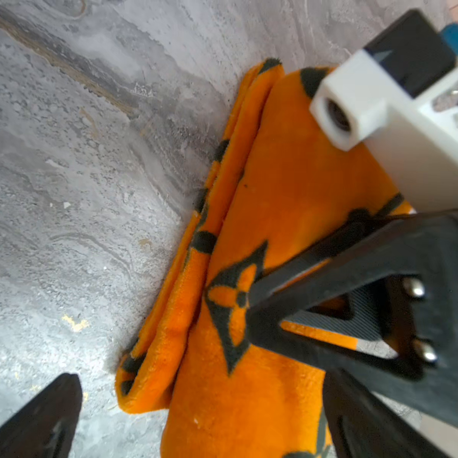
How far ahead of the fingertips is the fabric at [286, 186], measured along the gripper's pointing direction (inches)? 2.8 inches
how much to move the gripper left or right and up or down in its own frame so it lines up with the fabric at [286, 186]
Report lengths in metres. right: 0.044 metres, then up: 0.044 metres
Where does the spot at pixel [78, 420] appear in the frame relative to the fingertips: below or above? below
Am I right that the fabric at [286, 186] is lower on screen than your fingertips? no
